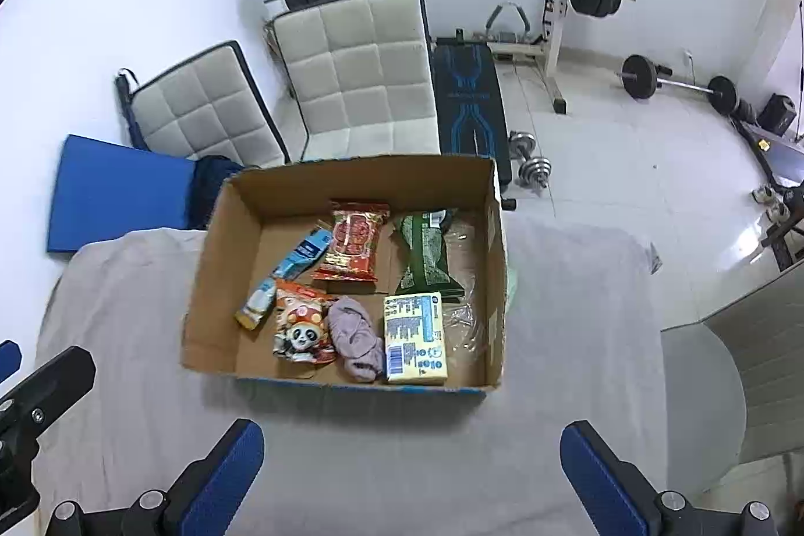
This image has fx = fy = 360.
Quick one: the crumpled mauve cloth at pixel [358, 339] narrower than 1 inch?
A. Yes B. No
=> B. No
Tell me: right or left, which way does the open cardboard box at pixel [204, 298] have to move to be centred across the width of the photo?
A. left B. right
=> B. right
Horizontal direction for moving the crumpled mauve cloth at pixel [358, 339] to the open cardboard box at pixel [204, 298]? (left/right)
A. right B. left
=> B. left
Looking at this image, is the yellow-blue tissue pack too wide for a gripper whose fingers open to 1 inch?
A. No B. Yes
=> B. Yes
Toward which side of the frame must the open cardboard box at pixel [204, 298] be moved to get to the yellow-blue tissue pack? Choose left or right.
A. left B. right
=> B. right
i want the panda snack bag at pixel [301, 330] where the crumpled mauve cloth at pixel [358, 339] is. how far left/right, up/down and forward/back in camera terms?
A. left by 2.6 inches; down by 0.3 inches; back by 0.4 inches B. right by 2.6 inches; down by 0.3 inches; back by 0.4 inches
=> B. right by 2.6 inches; down by 0.3 inches; back by 0.4 inches
